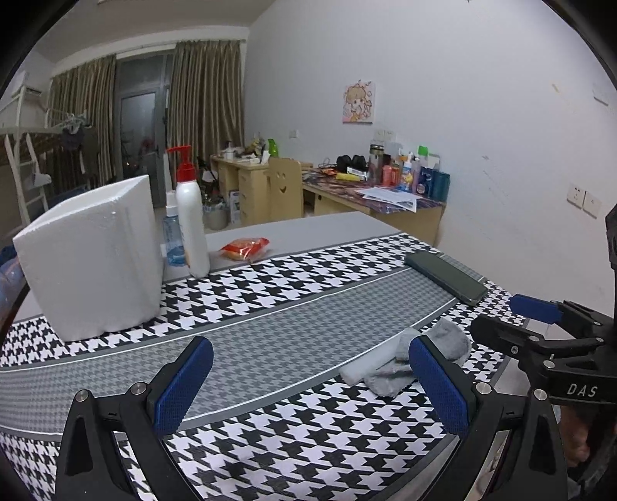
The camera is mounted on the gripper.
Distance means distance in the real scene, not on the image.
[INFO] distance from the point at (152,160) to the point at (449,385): 404.8 cm
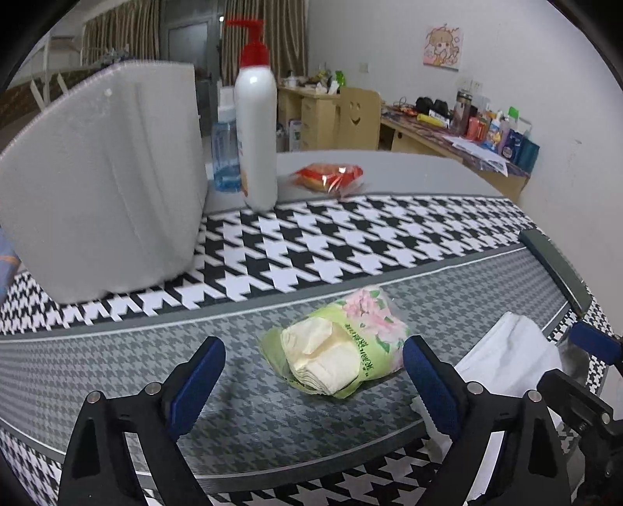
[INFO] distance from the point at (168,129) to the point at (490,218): 39.9 cm
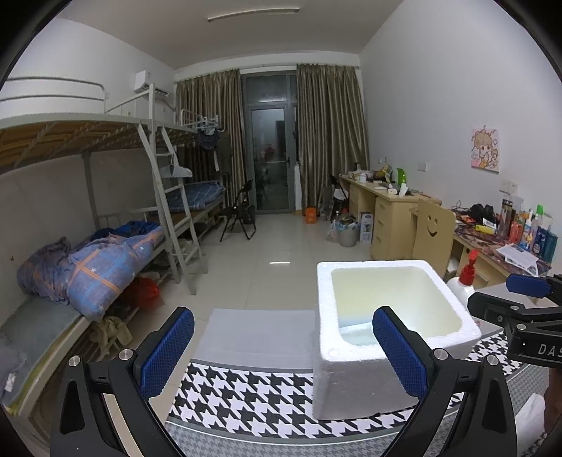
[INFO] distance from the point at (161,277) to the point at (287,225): 206.4 cm
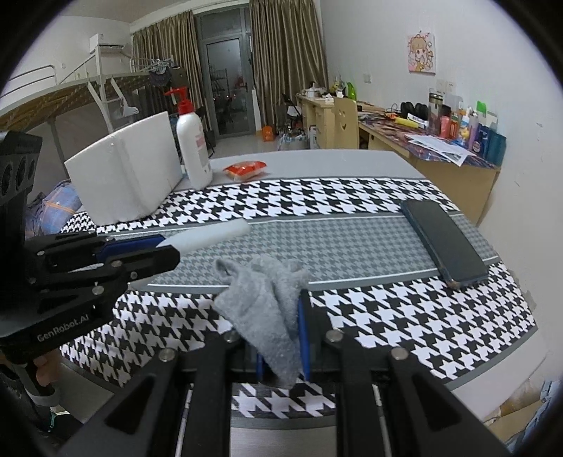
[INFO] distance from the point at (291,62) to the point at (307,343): 391.0 cm
